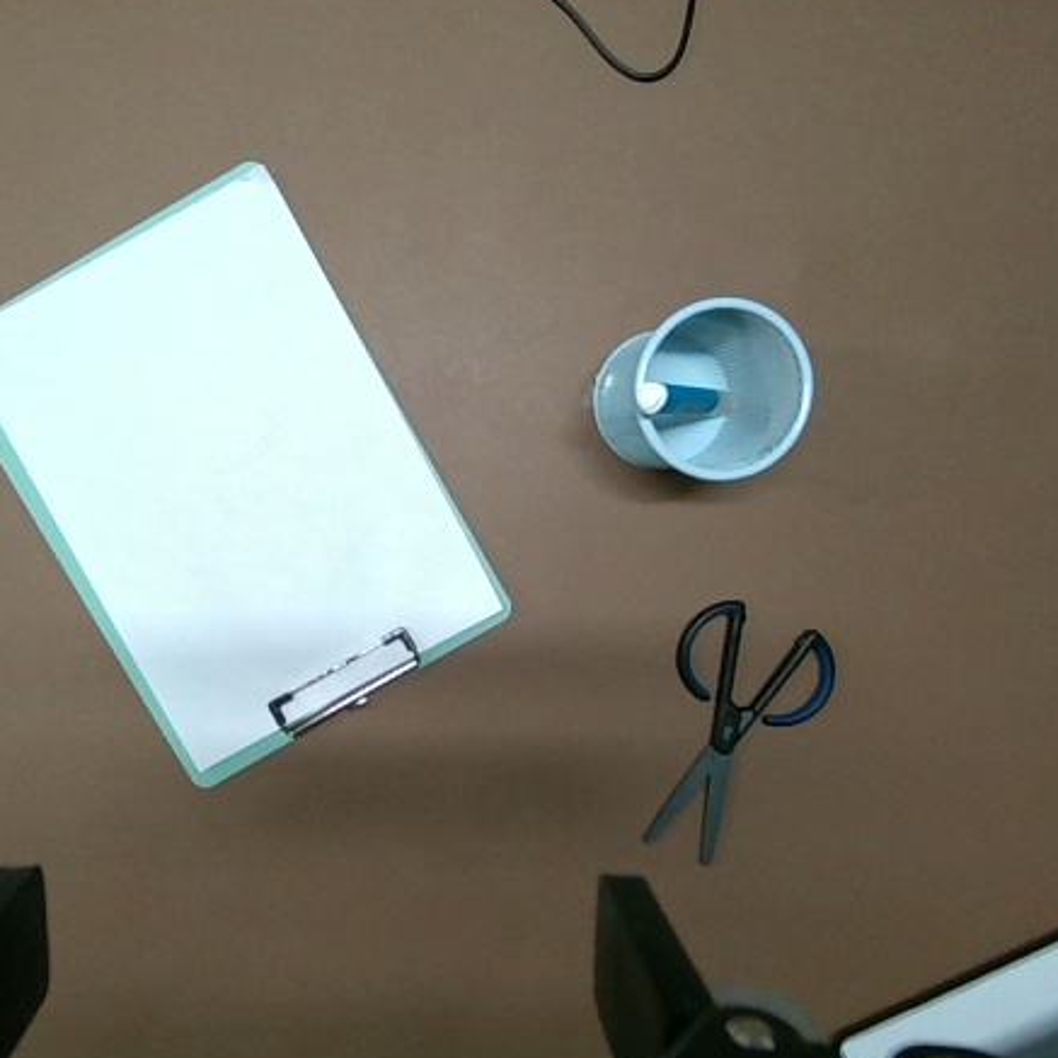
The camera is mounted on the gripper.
The breadth of the clipboard located at (x=182, y=405) is about 22.0 centimeters.
The clipboard located at (x=182, y=405) is at a depth of 55.3 centimeters.
The z-distance from the camera to the scissors is 56.8 centimeters.
In the real world, the longest dimension of the clipboard located at (x=182, y=405) is about 30.8 centimeters.
